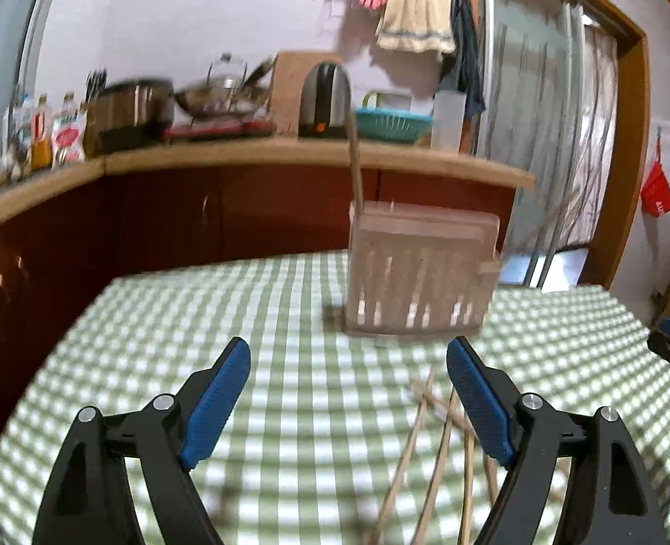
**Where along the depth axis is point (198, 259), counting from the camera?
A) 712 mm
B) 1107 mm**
A

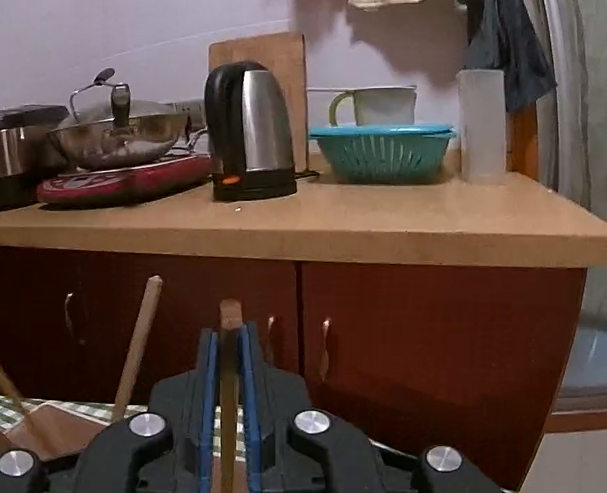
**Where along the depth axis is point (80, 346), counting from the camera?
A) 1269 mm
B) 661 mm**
B

